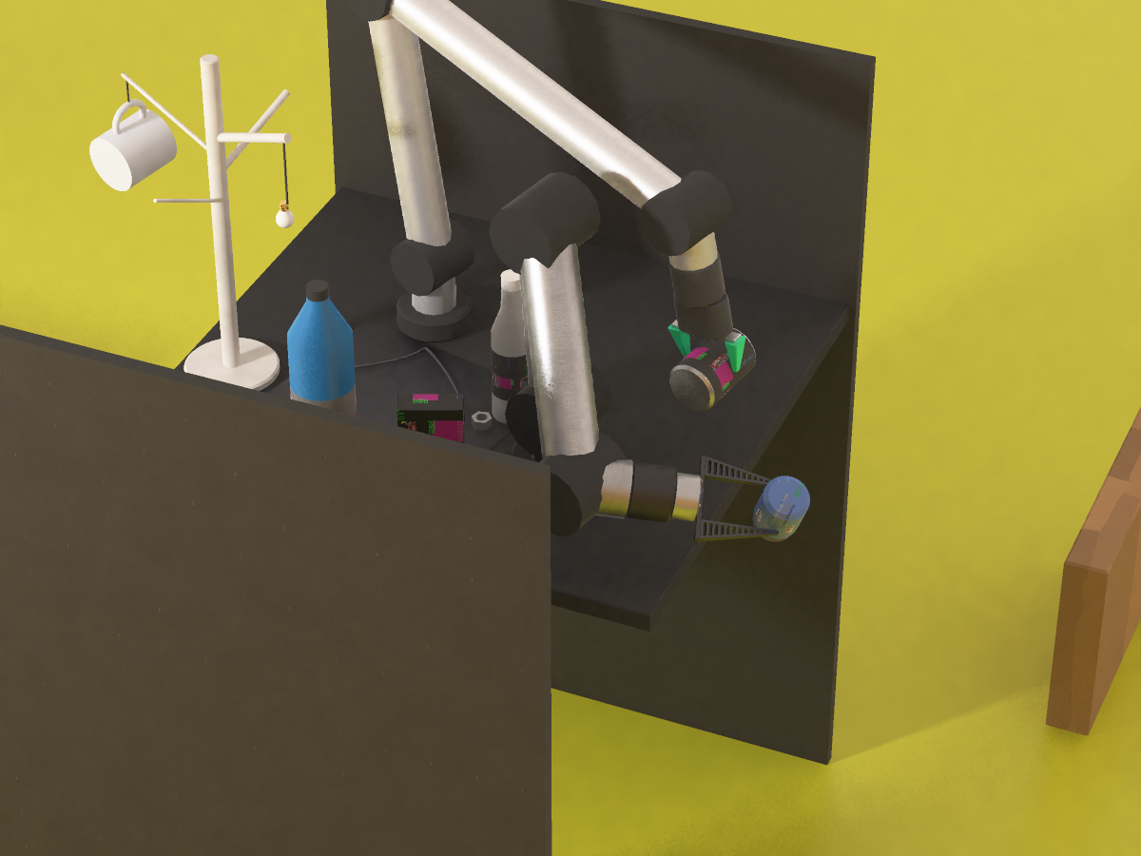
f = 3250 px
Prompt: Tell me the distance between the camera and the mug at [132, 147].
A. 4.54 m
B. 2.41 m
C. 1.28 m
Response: A

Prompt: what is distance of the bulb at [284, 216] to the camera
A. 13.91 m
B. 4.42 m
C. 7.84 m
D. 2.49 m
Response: B

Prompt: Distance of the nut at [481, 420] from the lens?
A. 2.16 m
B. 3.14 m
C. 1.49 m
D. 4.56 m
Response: D

